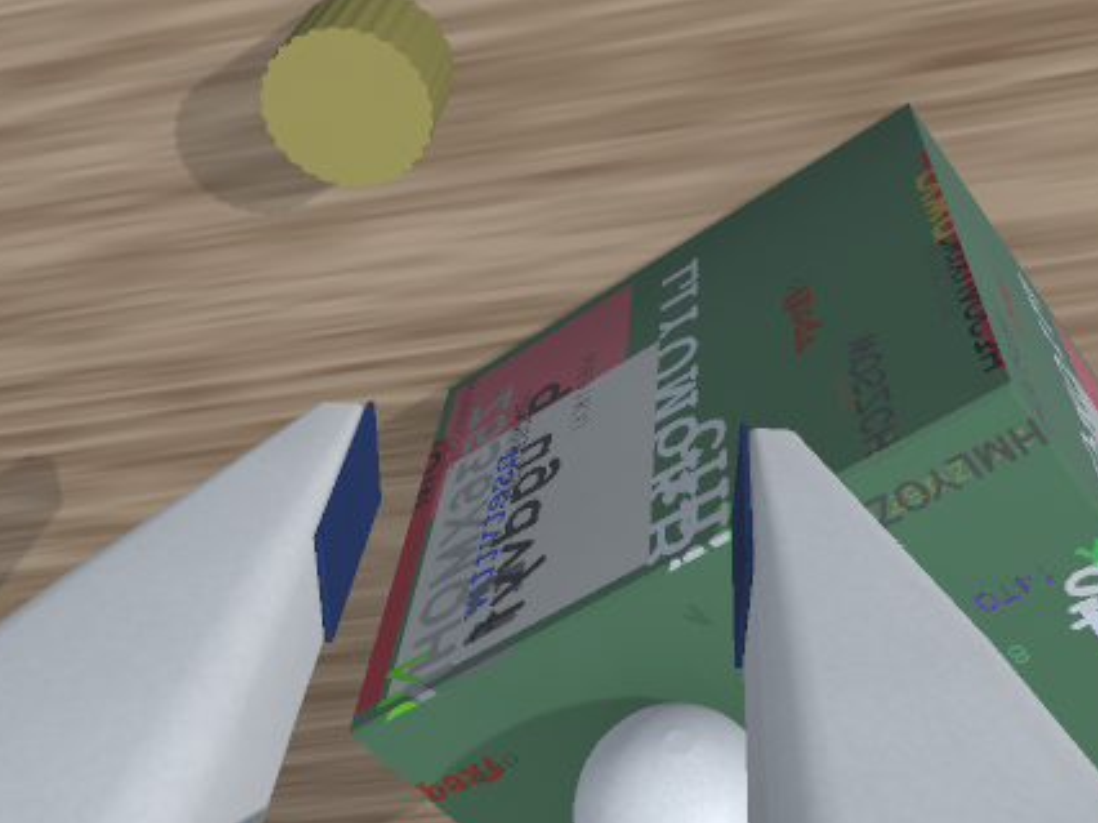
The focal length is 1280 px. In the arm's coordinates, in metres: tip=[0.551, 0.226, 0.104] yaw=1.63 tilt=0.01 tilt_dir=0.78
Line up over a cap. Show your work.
Cap: at (359, 86)
Where the gripper would land: (621, 37)
Offset right in the image ≈ -0.045 m
Offset up in the image ≈ -0.003 m
Image right, in the arm's axes = (cos(yaw), sin(yaw)) = (cos(1.63), sin(1.63)) = (-0.059, 0.998)
Image up, in the arm's axes = (-sin(yaw), cos(yaw)) = (-0.998, -0.059)
Move = offset right · image right + offset up · image up = -0.045 · (-0.059, 0.998) + (-0.003) · (-0.998, -0.059) = (0.006, -0.045) m
Goal = tip + move = (0.551, 0.226) + (0.006, -0.045) = (0.557, 0.181) m
Distance to move = √(0.006² + (-0.045)²) = 0.045 m
Lined up to begin with (within 0.02 m)? 0.045 ≥ 0.02, so no
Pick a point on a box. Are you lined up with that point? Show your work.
Box: at (903, 401)
Where the gripper would land: (621, 37)
Offset right in the image ≈ 0.045 m
Offset up in the image ≈ -0.019 m
Image right, in the arm's axes = (cos(yaw), sin(yaw)) = (cos(1.63), sin(1.63)) = (-0.059, 0.998)
Image up, in the arm's axes = (-sin(yaw), cos(yaw)) = (-0.998, -0.059)
Move = offset right · image right + offset up · image up = 0.045 · (-0.059, 0.998) + (-0.019) · (-0.998, -0.059) = (0.016, 0.046) m
Goal = tip + move = (0.551, 0.226) + (0.016, 0.046) = (0.567, 0.272) m
Distance to move = √(0.016² + 0.046²) = 0.049 m
Lined up (within 0.02 m)? 0.049 ≥ 0.02, so no
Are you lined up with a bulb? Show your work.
Bulb: at (666, 790)
Where the gripper would land: (621, 37)
Offset right in the image ≈ 0.015 m
Offset up in the image ≈ -0.064 m
Image right, in the arm's axes = (cos(yaw), sin(yaw)) = (cos(1.63), sin(1.63)) = (-0.059, 0.998)
Image up, in the arm's axes = (-sin(yaw), cos(yaw)) = (-0.998, -0.059)
Move = offset right · image right + offset up · image up = 0.015 · (-0.059, 0.998) + (-0.064) · (-0.998, -0.059) = (0.063, 0.019) m
Goal = tip + move = (0.551, 0.226) + (0.063, 0.019) = (0.614, 0.245) m
Distance to move = √(0.063² + 0.019²) = 0.066 m
Lined up (within 0.02 m)? 0.066 ≥ 0.02, so no
